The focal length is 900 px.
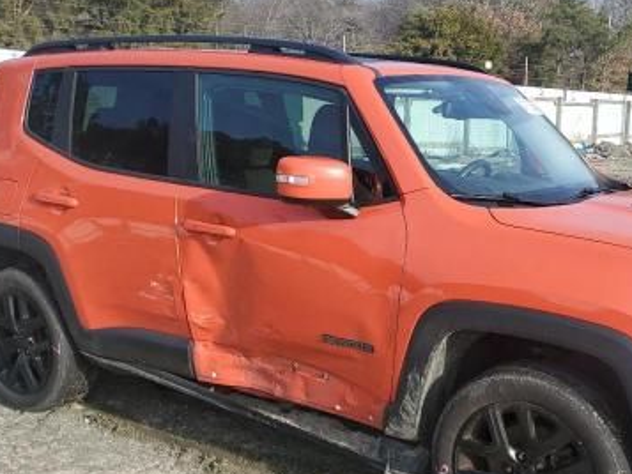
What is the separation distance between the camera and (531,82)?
4855 cm

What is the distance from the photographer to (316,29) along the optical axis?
43258mm

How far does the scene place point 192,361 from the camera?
4201 mm

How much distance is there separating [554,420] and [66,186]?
2783mm

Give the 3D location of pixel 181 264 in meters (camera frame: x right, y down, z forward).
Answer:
(-0.61, 0.13, 4.19)

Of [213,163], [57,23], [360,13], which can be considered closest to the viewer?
[213,163]

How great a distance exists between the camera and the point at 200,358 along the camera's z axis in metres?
4.18

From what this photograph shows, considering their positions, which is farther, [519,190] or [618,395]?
[519,190]

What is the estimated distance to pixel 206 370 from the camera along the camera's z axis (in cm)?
418

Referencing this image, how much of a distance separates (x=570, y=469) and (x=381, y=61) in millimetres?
2004

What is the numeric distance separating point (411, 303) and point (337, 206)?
20.1 inches

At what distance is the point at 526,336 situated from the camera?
310 cm

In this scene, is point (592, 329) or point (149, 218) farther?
point (149, 218)

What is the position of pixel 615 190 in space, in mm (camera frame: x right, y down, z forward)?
(1398, -223, 4136)

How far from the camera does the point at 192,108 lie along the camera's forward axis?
4288 mm

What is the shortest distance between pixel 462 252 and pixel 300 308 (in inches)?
31.5

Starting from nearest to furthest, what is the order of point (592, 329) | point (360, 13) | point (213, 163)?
point (592, 329)
point (213, 163)
point (360, 13)

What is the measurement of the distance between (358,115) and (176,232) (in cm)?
104

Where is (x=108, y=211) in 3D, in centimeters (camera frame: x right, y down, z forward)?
(-99, -12, 448)

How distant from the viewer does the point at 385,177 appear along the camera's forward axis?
3.57m

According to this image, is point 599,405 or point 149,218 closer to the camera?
point 599,405

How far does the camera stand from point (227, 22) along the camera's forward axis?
132 ft

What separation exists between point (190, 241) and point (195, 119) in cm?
58
